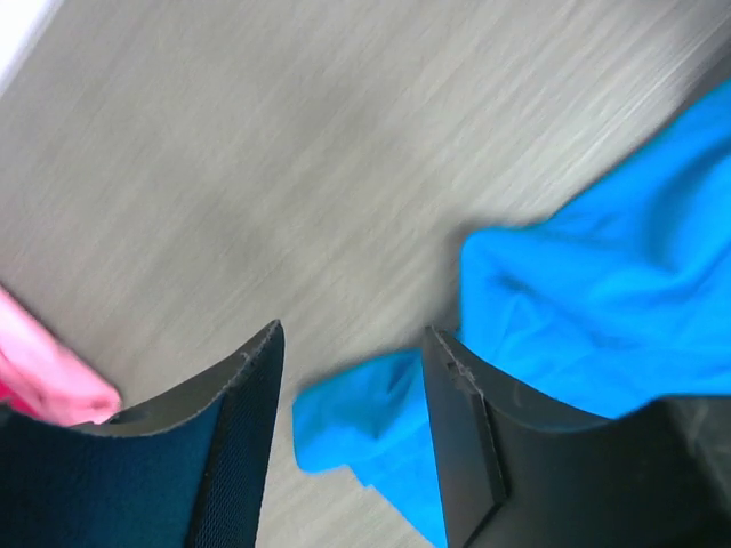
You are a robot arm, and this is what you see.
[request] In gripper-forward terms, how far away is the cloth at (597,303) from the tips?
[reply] Approximately 0.056m.
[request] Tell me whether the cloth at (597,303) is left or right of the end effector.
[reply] right
